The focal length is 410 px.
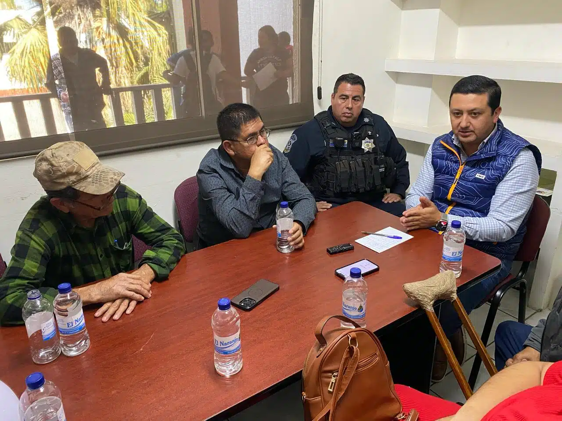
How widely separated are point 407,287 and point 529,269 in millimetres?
1740

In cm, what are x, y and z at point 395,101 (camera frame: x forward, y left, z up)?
(356, -98, 94)

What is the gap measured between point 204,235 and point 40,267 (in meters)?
0.87

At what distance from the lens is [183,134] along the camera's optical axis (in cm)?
262

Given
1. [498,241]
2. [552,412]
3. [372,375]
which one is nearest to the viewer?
[552,412]

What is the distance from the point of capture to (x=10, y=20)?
198 centimetres

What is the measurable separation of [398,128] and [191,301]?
8.28 feet

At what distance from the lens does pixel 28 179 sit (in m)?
2.19

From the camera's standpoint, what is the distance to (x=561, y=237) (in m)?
2.40

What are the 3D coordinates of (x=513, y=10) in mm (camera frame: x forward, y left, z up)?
(2865, -1607, 1385)

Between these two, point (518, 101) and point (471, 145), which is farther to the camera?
point (518, 101)

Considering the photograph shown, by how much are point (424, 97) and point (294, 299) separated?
2538 millimetres

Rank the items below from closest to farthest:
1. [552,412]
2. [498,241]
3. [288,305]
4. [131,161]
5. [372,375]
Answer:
1. [552,412]
2. [372,375]
3. [288,305]
4. [498,241]
5. [131,161]

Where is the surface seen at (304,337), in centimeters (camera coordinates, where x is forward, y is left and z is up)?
(123, -7, -38)

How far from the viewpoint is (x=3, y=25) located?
6.45ft

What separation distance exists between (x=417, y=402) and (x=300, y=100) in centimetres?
233

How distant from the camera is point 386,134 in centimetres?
291

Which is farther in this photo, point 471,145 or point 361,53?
point 361,53

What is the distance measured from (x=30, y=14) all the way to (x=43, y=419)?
193 cm

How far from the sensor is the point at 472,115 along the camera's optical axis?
6.59ft

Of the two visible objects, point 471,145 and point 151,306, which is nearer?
point 151,306

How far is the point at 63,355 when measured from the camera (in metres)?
1.17

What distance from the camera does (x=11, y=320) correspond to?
128cm
